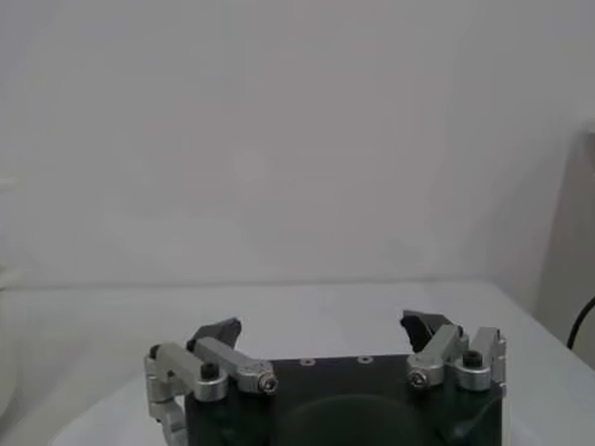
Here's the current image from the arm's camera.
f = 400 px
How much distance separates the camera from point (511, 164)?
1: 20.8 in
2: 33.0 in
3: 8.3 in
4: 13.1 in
1
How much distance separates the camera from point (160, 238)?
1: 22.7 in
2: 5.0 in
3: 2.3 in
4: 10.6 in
1
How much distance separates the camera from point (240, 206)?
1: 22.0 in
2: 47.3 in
1
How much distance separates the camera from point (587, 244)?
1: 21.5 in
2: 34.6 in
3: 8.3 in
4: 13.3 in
1
